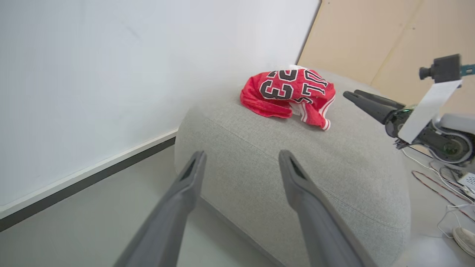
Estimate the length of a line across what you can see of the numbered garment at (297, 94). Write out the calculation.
Actual size ≈ 21.2 cm
Opposite edges: (246, 83), (331, 102)
Apparent size = sqrt((331 - 246)^2 + (102 - 83)^2) = 87 px
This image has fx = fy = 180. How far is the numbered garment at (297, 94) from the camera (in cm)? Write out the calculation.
Distance from the camera = focal length * actual size / apparent size = 180 * 21.2 / 87 = 43.9 cm
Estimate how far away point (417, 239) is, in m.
0.69
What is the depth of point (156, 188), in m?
0.62
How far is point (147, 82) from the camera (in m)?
0.56
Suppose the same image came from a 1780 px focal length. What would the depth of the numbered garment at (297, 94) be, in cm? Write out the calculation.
Distance from the camera = focal length * actual size / apparent size = 1780 * 21.2 / 87 = 433.7 cm
